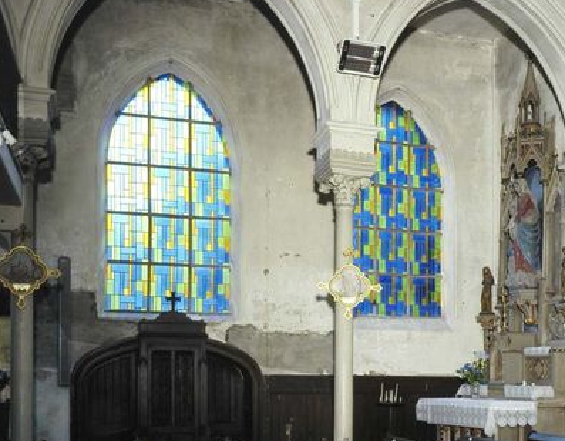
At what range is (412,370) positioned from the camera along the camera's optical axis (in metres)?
12.6

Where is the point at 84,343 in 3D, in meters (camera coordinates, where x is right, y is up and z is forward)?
(-2.70, -1.68, 10.69)

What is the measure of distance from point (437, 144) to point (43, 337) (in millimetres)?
7123

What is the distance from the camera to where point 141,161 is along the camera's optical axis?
11791 millimetres

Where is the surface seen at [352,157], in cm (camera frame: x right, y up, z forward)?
(86, 79, 1009)

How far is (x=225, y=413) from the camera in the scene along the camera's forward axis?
452 inches

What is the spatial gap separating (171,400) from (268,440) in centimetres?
165

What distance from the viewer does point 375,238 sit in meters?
13.0

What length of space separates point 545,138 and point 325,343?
4.57 metres

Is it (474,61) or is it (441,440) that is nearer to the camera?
(441,440)

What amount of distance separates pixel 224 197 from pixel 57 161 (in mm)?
2578

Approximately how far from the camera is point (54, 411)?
1031cm

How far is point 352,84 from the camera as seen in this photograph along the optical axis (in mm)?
10123

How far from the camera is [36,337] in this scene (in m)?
10.4

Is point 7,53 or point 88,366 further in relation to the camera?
point 88,366

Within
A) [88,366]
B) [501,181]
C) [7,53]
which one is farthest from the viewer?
[501,181]

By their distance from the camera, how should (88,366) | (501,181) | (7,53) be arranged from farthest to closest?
(501,181)
(88,366)
(7,53)

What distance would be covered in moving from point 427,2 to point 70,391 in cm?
697

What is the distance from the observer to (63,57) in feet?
36.9

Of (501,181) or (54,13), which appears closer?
(54,13)

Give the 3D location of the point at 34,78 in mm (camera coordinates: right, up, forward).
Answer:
(-2730, 1564, 8647)

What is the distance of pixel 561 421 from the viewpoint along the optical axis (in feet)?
35.7

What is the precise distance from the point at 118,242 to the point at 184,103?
2.41m
